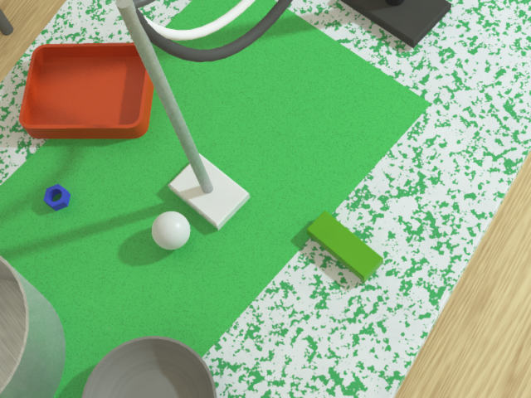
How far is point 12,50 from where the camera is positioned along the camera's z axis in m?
1.888

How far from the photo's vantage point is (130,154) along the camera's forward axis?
3.358ft

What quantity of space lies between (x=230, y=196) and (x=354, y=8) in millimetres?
294

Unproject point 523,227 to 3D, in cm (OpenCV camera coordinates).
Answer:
(47.4, 5.3, 157.6)

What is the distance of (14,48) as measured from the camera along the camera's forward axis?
6.197 ft

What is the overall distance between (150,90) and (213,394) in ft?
1.264

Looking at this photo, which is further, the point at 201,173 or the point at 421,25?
the point at 421,25

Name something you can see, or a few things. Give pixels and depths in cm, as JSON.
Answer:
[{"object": "ball", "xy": [171, 230], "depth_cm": 93.2}, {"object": "nut", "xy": [55, 191], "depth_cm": 100.8}]

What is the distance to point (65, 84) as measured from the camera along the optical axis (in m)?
1.073

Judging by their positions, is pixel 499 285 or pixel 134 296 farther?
pixel 499 285

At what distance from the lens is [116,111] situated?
104.7 cm

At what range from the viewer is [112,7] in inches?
44.05

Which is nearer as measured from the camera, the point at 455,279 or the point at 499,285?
the point at 455,279

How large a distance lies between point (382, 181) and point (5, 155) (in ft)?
1.502

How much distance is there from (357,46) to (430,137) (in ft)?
0.498

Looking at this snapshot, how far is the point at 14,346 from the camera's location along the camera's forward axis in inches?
36.98

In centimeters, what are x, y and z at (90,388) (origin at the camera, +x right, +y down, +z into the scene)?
(-18.0, 19.6, 88.5)

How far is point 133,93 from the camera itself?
1.055 meters
